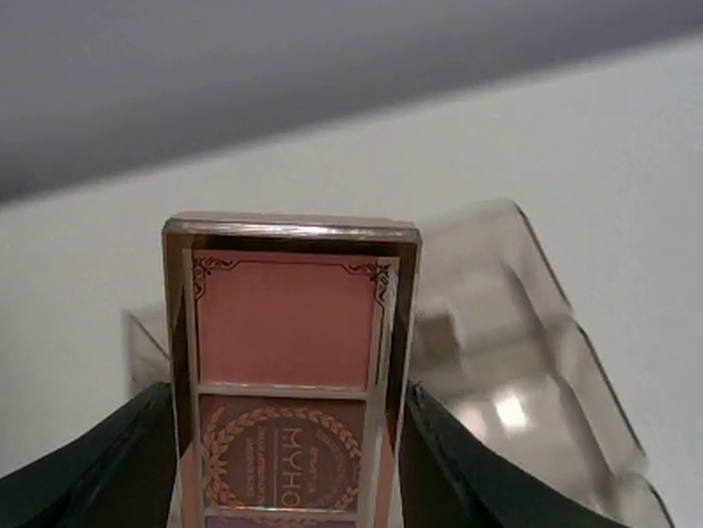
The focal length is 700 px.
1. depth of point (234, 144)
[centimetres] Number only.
59.5
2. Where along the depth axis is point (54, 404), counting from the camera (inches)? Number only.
17.2
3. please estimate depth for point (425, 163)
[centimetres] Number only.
49.9
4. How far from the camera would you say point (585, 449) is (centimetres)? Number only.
35.9
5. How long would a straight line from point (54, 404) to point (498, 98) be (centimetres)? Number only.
37.8
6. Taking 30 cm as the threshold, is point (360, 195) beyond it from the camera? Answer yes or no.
yes
